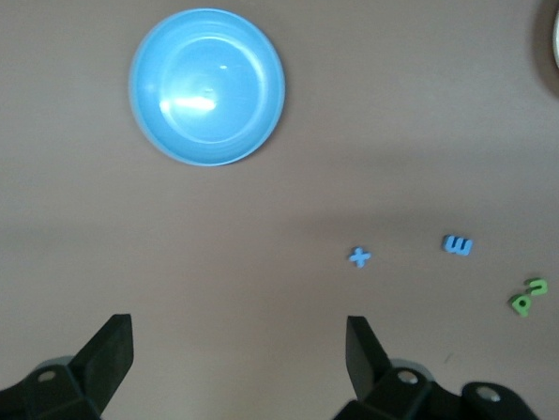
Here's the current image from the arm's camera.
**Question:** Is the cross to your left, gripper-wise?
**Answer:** No.

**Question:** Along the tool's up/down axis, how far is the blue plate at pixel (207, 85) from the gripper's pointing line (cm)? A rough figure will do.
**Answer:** 18 cm up.

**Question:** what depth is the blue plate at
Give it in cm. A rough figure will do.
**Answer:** About 49 cm.

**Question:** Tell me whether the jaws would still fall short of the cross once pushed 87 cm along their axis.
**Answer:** No.

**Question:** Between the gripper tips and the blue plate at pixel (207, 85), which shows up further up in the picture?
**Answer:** The blue plate at pixel (207, 85).

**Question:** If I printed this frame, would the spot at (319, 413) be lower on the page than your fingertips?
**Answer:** Yes.

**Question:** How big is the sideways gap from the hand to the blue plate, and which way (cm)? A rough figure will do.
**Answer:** 6 cm to the left.

